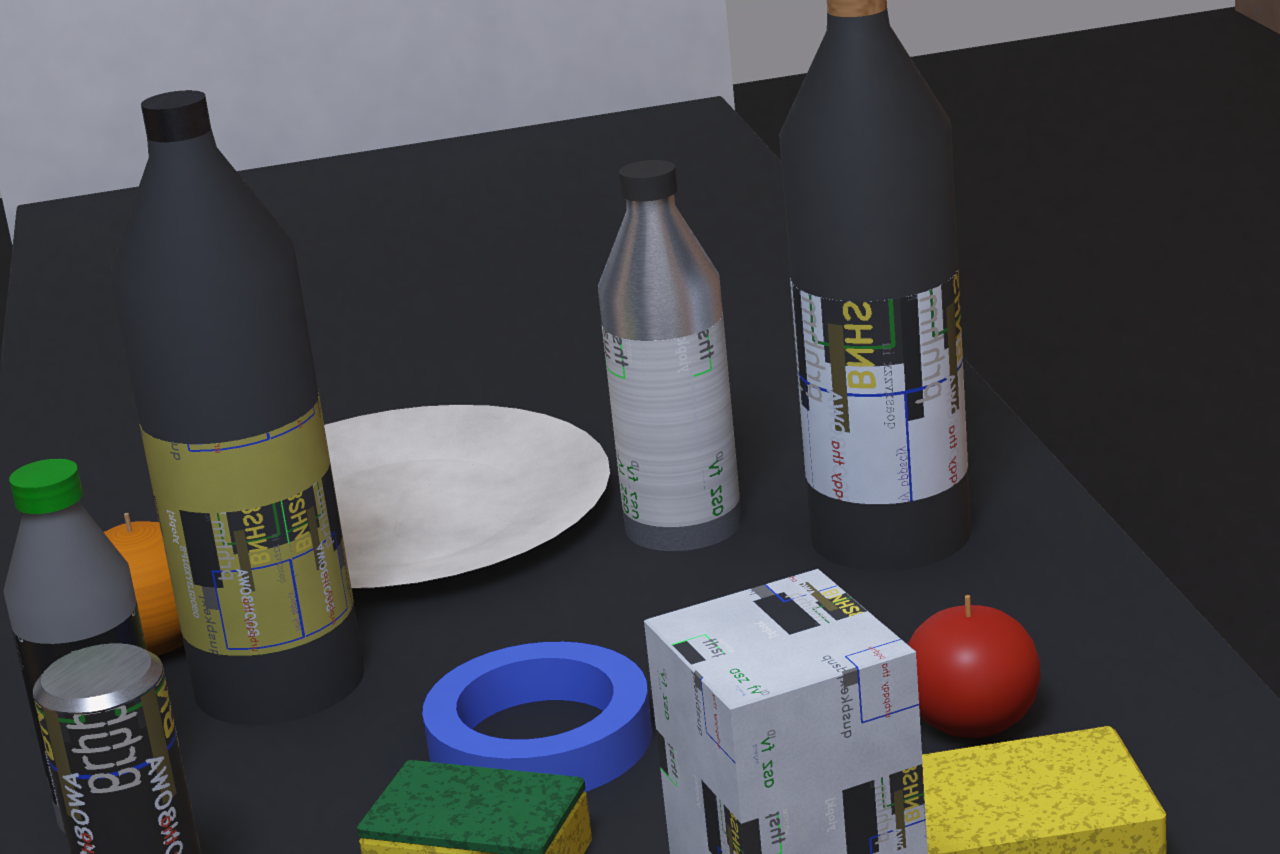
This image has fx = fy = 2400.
Estimate the distance from the camera to the spot at pixel x=417, y=392. It's about 157.5 centimeters away.
Compute the depth of the plate at x=456, y=488 in camera coordinates. I'd estimate 142.2 centimeters.
Depth reading at the bottle at x=667, y=372? About 128.4 centimeters from the camera.
distance camera the sponge at x=477, y=812 It's roughly 104.3 centimeters from the lens.
Range to the spot at pixel x=412, y=853? Roughly 103.7 centimeters.
Distance between the sponge at x=477, y=812 and the bottle at x=667, y=372 please It comes to 32.3 centimeters.
Compute the depth of the spot at pixel x=546, y=740 in camera coordinates. Maybe 111.1 centimeters.
The spot at pixel x=349, y=287 is it farther from camera than the spot at pixel x=926, y=767? (Y/N) Y
